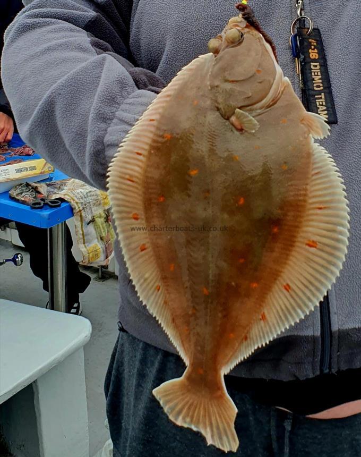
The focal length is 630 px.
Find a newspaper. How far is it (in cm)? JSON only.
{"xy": [86, 217], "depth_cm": 187.3}
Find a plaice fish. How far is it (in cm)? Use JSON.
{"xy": [239, 192], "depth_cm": 68.3}
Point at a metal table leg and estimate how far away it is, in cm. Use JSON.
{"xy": [57, 267], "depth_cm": 209.5}
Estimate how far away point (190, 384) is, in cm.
75.3
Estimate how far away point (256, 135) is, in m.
0.68
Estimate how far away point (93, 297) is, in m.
2.61
